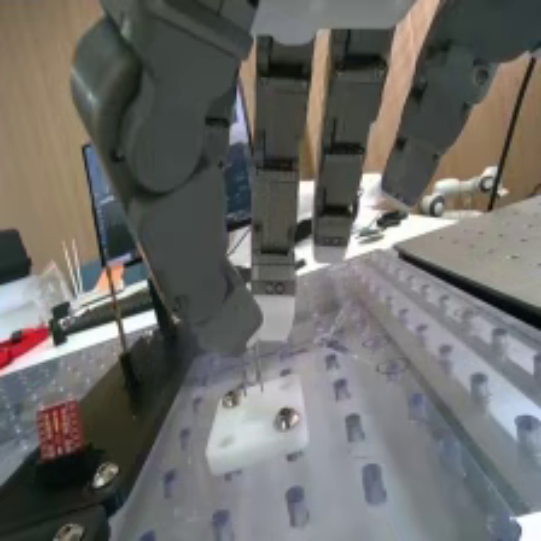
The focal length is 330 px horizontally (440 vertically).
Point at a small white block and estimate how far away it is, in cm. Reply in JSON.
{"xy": [257, 438], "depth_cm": 12.4}
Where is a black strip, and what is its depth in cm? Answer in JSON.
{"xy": [136, 438], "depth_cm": 14.8}
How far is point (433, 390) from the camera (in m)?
0.129
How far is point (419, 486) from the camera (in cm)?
9.5
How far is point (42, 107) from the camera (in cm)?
261.6
